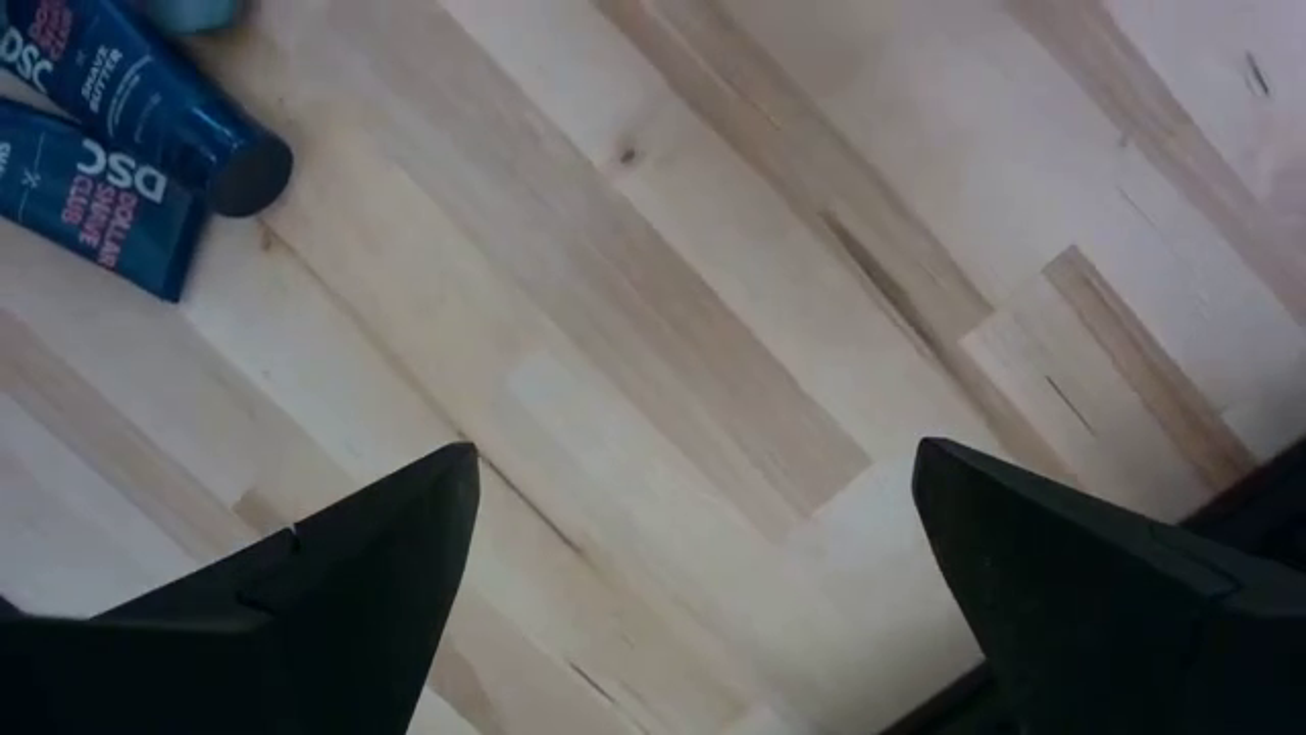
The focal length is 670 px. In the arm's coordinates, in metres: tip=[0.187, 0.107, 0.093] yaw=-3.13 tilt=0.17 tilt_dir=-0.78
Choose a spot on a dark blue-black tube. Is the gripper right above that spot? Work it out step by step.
Dark blue-black tube: pixel (84, 47)
Spot straight below the gripper: (723, 349)
Error right in the picture ≈ -0.181 m
Error up in the picture ≈ 0.086 m
Picture right, in the arm's axes = (cos(yaw), sin(yaw)) = (cos(-3.13), sin(-3.13)) = (-1.000, -0.012)
Picture up, in the arm's axes = (-sin(yaw), cos(yaw)) = (0.012, -1.000)
Move = error right × picture right + error up × picture up = -0.181 × (-1.000, -0.012) + 0.086 × (0.012, -1.000) = (0.182, -0.084) m
Goal = tip + move = (0.187, 0.107) + (0.182, -0.084) = (0.369, 0.023) m
Length of the move = √(0.182² + (-0.084)²) = 0.200 m
Lined up (within 0.02 m)? 0.200 ≥ 0.02, so no
